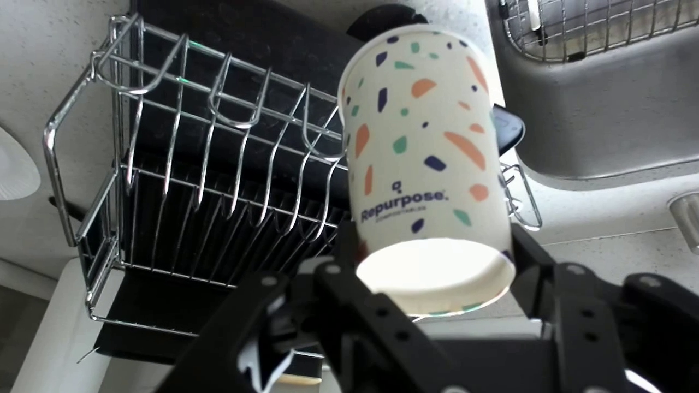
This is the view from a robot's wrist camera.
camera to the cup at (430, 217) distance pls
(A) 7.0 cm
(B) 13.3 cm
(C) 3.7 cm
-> (B)
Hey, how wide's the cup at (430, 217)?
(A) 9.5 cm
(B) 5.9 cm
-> (B)
